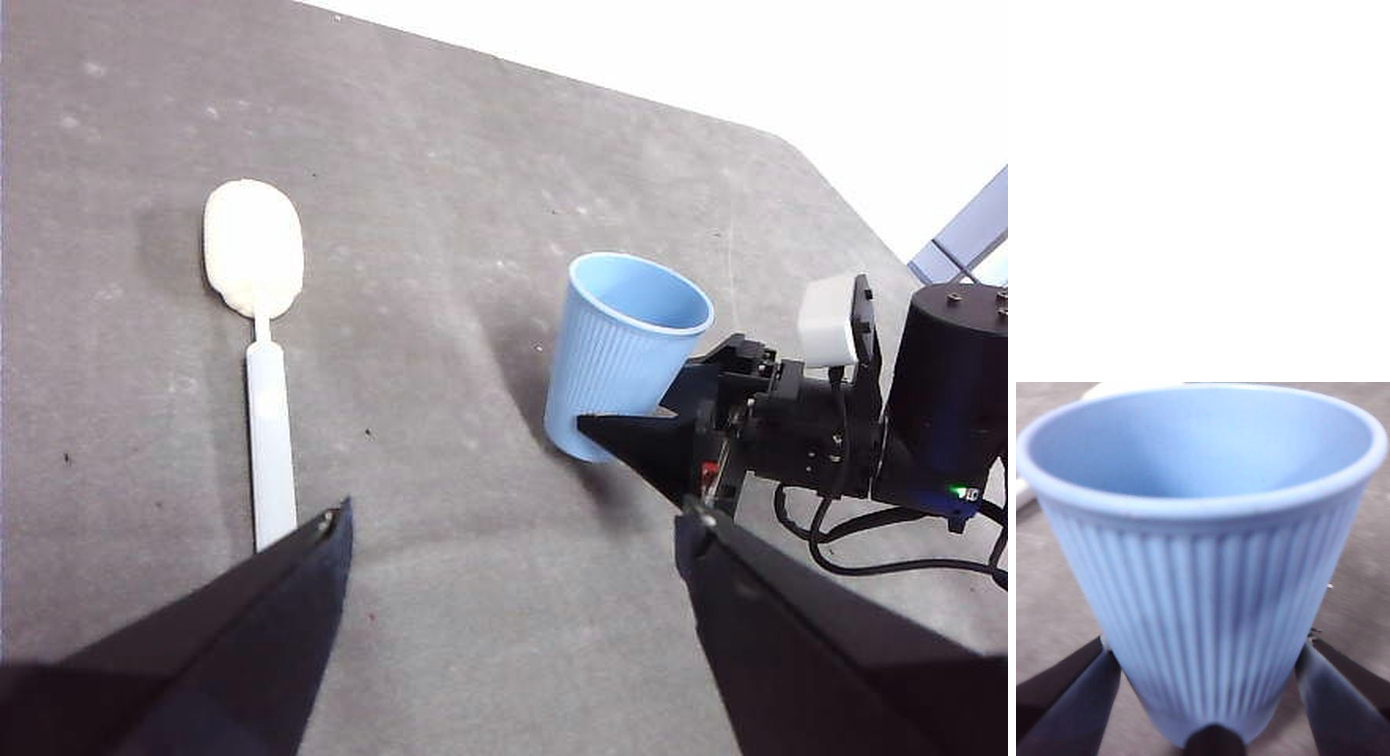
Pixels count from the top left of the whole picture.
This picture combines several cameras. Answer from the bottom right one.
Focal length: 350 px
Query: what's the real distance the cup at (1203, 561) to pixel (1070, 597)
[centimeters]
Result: Approx. 17.0 cm
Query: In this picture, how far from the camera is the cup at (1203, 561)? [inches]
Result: Approx. 2.2 in
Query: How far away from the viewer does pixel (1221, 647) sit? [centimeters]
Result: Approx. 7.4 cm
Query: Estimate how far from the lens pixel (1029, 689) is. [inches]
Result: Approx. 3.3 in
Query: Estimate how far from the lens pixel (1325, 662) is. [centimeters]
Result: Approx. 10.2 cm
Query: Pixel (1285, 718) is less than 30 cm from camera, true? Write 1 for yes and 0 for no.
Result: 1
